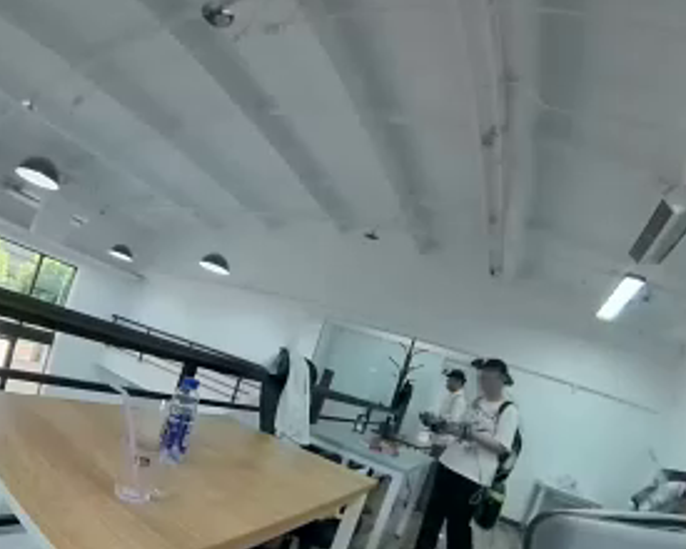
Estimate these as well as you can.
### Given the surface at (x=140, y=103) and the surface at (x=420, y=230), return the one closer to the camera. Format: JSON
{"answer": "surface at (x=140, y=103)"}

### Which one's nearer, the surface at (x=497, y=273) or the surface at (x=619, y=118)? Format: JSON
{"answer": "surface at (x=619, y=118)"}

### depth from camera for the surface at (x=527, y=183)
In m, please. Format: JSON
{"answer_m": 3.91}

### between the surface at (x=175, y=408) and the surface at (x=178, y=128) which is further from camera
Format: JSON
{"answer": "surface at (x=178, y=128)"}

